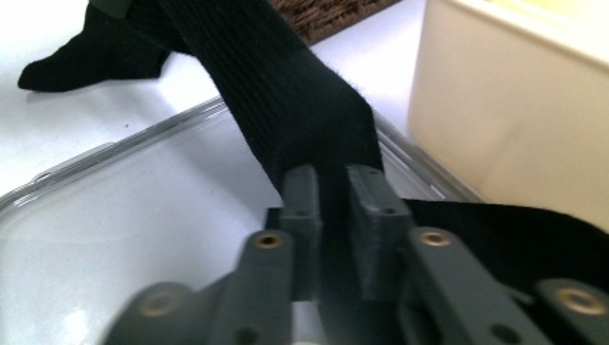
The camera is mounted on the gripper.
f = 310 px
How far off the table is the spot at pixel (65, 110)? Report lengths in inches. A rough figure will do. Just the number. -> 0
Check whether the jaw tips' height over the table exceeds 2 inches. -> no
